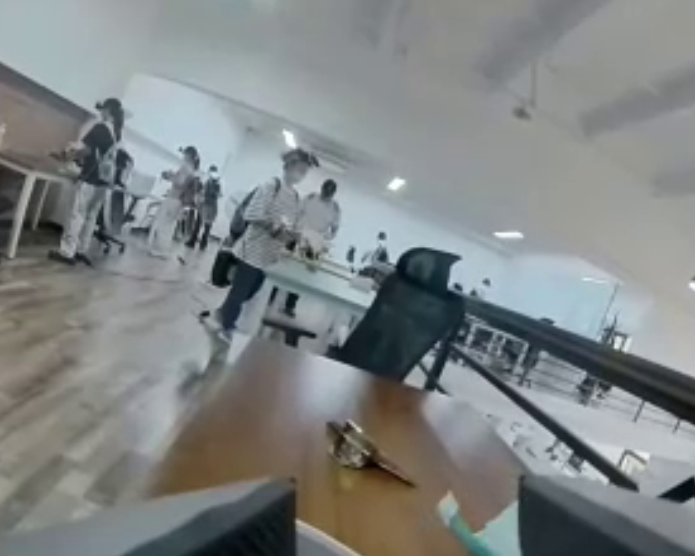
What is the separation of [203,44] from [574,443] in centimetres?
490.4

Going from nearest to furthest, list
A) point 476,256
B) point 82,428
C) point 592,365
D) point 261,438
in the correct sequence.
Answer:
point 261,438
point 592,365
point 82,428
point 476,256

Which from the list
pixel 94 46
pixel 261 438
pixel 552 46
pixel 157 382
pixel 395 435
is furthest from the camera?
pixel 94 46

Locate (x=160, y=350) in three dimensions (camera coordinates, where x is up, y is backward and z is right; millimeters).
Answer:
(-462, -2414, -1240)

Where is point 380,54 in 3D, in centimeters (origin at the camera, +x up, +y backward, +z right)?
(255.8, -400.7, 31.4)

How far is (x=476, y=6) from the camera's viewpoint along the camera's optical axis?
116.90 inches

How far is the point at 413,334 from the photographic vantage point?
134.9 centimetres

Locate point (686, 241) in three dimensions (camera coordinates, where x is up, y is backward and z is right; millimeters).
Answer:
(603, -4265, 4909)

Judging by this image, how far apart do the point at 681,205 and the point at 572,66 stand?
268.8 centimetres

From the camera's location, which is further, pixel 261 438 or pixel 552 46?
pixel 552 46

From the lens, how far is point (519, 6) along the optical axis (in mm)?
2738

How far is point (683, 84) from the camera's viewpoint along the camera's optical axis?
260.0cm

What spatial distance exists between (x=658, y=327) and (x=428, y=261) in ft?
17.502

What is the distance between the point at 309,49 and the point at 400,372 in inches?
157.81

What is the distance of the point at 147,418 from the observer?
166.0cm

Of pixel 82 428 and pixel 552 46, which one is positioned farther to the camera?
pixel 552 46

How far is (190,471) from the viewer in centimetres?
35.9

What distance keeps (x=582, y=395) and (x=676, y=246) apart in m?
2.682

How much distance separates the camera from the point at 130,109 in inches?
169.26

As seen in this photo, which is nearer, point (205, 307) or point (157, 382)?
point (157, 382)

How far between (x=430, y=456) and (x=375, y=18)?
432.4 centimetres

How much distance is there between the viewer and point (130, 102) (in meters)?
4.237

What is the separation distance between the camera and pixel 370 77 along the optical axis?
4.062 m
